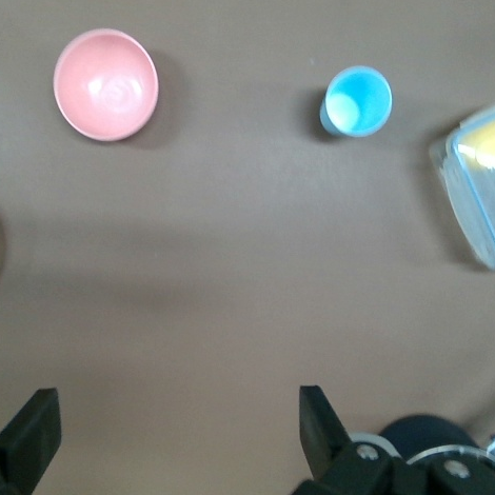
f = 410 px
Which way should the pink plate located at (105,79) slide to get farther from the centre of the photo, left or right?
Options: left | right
left
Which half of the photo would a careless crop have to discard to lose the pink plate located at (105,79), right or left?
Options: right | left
left
